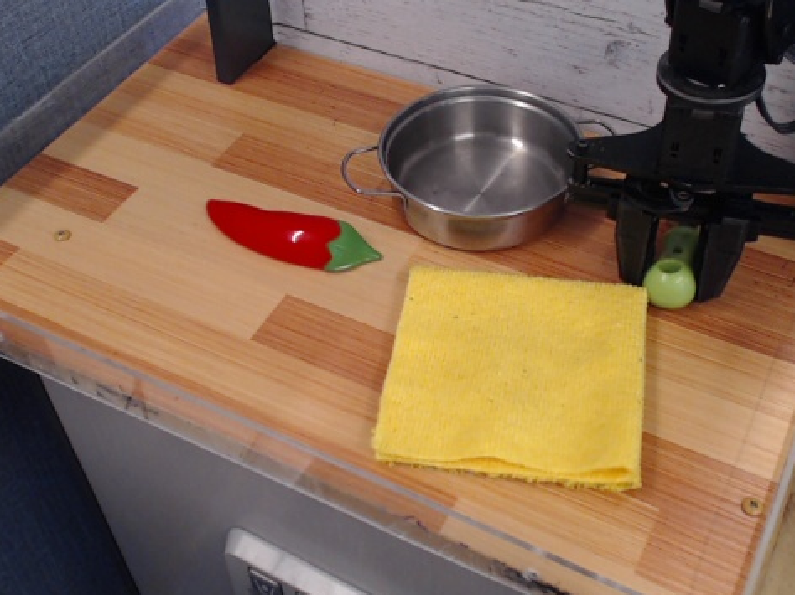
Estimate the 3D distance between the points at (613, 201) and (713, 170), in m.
0.049
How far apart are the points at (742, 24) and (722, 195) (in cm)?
9.5
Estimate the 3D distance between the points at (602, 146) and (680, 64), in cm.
5.7
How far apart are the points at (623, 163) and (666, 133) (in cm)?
2.6
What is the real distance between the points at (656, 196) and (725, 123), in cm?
5.3
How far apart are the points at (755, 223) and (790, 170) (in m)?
0.027
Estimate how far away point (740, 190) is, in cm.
41.1
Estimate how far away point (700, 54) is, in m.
0.375
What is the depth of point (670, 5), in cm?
38.1
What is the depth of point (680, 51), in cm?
38.0
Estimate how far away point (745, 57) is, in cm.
37.0
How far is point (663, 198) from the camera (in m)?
0.432
